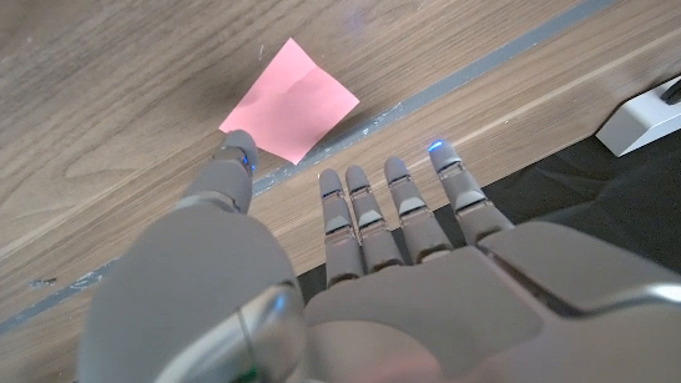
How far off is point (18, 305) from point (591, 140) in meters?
0.766

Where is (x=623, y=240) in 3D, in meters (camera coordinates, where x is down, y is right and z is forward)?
(0.060, 0.372, 0.387)

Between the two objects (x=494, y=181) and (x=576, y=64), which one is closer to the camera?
(x=576, y=64)

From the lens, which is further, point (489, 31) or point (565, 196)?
point (565, 196)

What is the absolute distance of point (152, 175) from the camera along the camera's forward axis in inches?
7.97

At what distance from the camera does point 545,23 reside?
0.777 ft

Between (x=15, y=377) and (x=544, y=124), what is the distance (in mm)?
837

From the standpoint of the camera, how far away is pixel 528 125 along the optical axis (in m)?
0.363

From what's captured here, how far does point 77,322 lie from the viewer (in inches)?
13.12

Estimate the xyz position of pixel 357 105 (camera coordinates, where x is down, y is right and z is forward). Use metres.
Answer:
(-0.064, 0.013, 0.227)

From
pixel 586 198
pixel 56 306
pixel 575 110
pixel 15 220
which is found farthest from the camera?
pixel 586 198

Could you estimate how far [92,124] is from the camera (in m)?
0.157

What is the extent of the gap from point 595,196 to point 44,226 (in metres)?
0.632

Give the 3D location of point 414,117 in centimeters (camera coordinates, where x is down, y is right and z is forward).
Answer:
(-6.3, 6.9, 26.7)

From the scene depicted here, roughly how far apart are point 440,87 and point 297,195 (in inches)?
6.49

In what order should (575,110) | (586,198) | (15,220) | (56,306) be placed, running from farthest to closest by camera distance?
(586,198) > (575,110) > (56,306) > (15,220)

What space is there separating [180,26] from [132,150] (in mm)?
88

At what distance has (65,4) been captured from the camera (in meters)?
0.115

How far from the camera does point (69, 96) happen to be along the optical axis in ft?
0.464

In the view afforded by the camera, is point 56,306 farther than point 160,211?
Yes

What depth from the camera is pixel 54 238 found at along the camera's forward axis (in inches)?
8.38

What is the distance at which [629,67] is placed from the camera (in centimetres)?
34.4

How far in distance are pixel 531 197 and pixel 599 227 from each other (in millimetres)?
84
